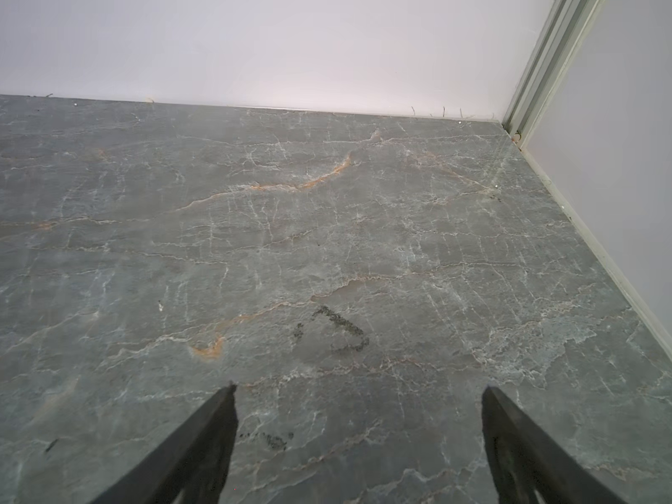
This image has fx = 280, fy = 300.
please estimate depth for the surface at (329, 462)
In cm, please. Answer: 14.7 centimetres
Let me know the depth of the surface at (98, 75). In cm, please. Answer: 37.5 centimetres
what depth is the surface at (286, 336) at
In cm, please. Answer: 18.7 centimetres
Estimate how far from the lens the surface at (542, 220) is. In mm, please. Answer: 254 millimetres
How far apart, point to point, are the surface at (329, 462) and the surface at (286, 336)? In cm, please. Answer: 6.9 centimetres
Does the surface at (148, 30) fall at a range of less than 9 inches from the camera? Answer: no
